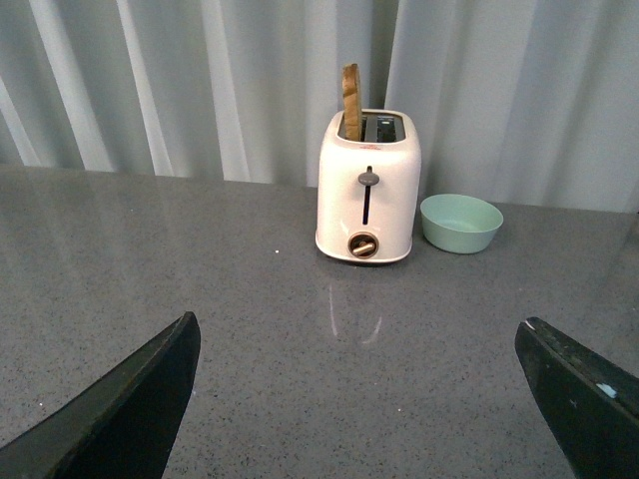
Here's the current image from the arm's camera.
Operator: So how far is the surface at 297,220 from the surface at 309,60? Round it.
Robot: Close to 0.26 m.
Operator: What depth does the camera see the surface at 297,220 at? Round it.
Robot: The depth is 0.67 m.
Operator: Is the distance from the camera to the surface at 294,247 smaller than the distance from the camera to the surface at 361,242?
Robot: no
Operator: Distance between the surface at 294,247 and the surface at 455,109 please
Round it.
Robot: approx 0.36 m
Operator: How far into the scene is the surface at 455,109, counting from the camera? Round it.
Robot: It's 0.66 m away.
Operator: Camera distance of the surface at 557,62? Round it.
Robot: Depth: 0.61 m.
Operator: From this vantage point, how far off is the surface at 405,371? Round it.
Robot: I'd estimate 0.39 m.
